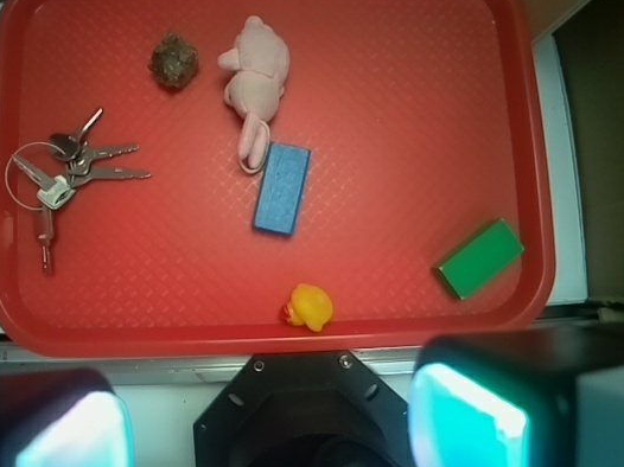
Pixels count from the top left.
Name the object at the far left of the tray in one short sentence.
It is a bunch of keys on a ring.
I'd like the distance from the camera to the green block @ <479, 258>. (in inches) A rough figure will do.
approximately 11 in
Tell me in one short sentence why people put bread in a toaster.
People toast bread to make it warm, brown and crisp.
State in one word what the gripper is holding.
Nothing
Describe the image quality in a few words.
Slightly soft, with bright glare near the bottom.
